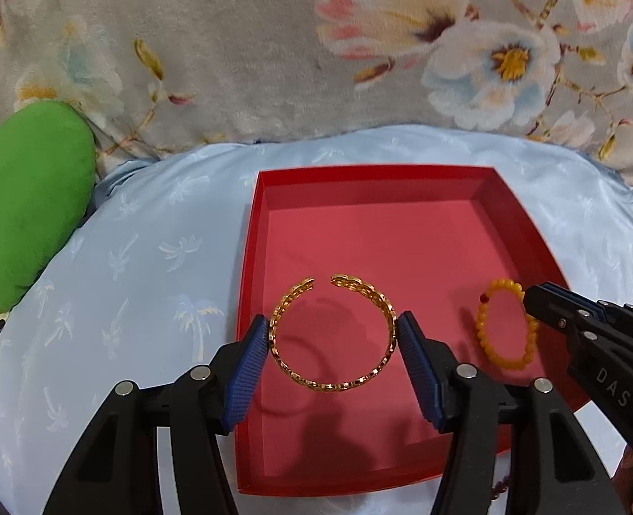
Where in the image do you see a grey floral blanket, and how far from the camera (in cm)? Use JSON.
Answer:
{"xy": [241, 43], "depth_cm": 24.3}

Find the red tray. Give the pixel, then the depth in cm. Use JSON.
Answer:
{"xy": [376, 171], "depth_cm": 24.4}

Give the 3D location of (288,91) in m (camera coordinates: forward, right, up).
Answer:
(0.311, -0.038, 0.213)

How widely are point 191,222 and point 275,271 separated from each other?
108mm

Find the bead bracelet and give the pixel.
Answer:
(482, 327)

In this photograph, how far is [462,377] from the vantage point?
6.6 centimetres

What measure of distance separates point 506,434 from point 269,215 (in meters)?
0.28

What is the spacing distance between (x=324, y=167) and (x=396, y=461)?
238mm

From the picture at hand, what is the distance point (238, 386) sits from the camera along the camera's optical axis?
0.253 feet

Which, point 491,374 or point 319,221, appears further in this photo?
point 319,221

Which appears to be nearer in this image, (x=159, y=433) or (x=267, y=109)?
(x=159, y=433)

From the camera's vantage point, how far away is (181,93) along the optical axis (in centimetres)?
29.2

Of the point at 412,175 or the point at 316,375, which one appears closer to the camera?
the point at 316,375

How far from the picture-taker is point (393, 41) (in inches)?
9.59

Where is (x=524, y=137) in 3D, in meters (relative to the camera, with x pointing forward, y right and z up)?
(0.342, 0.353, 0.201)

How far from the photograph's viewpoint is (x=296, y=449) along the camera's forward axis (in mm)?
146

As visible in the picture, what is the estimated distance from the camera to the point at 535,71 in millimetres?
232

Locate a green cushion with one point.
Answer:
[25, 205]

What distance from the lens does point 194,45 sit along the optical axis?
23.5cm

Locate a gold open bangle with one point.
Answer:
[327,387]

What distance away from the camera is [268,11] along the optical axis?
0.21m

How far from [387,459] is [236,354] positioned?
128mm
